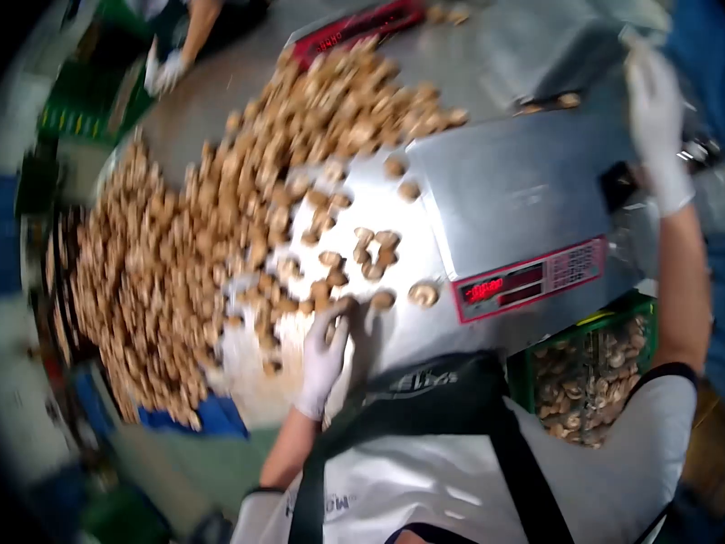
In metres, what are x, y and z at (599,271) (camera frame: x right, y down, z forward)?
(0.426, -0.001, 0.370)

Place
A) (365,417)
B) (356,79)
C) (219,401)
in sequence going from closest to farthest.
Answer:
(365,417)
(356,79)
(219,401)

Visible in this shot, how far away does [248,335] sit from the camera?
23.42 inches

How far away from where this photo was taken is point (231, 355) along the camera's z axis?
0.608 metres

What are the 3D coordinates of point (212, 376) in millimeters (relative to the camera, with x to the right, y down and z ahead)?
(-400, 272, 621)

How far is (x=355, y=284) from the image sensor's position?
52.3 centimetres

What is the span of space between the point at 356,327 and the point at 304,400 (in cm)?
19.1

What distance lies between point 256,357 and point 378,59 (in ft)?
2.292

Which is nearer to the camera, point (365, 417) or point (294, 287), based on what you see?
point (365, 417)

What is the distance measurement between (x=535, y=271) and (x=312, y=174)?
0.441 meters

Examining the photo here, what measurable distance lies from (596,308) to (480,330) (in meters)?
0.259

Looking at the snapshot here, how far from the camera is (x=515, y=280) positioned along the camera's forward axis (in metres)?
0.402

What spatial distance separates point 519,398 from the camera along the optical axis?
47.9 centimetres

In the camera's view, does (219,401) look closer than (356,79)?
No

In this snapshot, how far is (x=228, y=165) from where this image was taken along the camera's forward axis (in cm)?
48.8

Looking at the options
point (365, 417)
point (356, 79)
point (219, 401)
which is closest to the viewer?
point (365, 417)

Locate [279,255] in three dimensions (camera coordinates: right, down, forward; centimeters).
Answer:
(-17.1, -3.3, 55.5)

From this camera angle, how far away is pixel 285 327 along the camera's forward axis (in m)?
0.569

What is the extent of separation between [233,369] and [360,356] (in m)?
0.334

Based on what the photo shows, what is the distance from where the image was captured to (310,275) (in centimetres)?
55.6

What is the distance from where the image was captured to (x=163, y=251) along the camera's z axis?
54.0 centimetres

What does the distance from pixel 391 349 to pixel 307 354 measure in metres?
0.185
